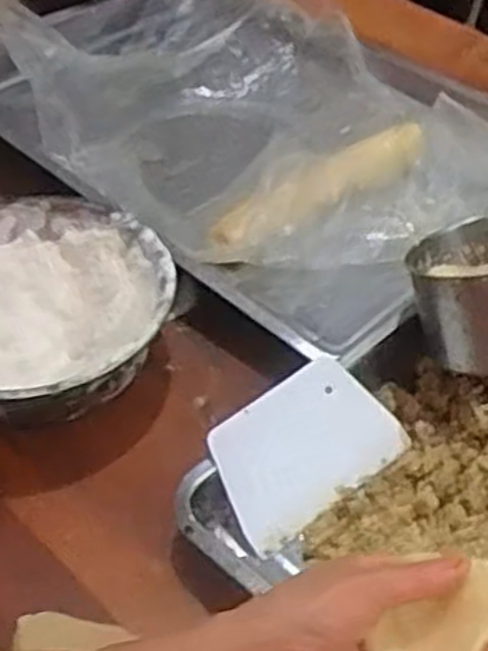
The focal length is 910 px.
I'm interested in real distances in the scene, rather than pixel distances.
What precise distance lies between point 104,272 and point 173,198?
0.581ft

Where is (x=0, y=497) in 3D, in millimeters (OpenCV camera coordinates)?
(-177, 126, 661)

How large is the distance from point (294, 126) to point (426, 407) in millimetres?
395

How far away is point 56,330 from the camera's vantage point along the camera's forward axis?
77.8cm

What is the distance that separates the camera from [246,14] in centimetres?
105.5

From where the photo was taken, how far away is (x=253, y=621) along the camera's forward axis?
0.42 meters

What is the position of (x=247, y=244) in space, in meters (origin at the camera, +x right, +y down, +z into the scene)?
(0.003, -0.071, 0.824)

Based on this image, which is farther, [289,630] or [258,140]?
[258,140]

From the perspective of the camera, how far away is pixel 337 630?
1.390 ft

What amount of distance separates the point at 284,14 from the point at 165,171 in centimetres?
23.7

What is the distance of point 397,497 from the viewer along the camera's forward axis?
644 mm

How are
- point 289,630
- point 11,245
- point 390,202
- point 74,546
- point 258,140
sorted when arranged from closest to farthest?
point 289,630 → point 74,546 → point 11,245 → point 390,202 → point 258,140

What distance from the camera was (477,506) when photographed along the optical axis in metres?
0.63

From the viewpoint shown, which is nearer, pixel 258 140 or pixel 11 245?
pixel 11 245

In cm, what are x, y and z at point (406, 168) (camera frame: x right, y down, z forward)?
(16.3, -15.6, 92.4)

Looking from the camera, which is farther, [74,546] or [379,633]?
[74,546]

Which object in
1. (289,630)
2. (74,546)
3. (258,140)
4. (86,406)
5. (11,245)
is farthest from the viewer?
(258,140)

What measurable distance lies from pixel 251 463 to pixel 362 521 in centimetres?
8.9

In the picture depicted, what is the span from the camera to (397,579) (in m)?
0.44

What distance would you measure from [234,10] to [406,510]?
27.07 inches

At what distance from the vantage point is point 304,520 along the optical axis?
0.64 m

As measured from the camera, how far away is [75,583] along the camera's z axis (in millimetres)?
615

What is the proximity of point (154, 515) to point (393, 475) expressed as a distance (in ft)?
0.58
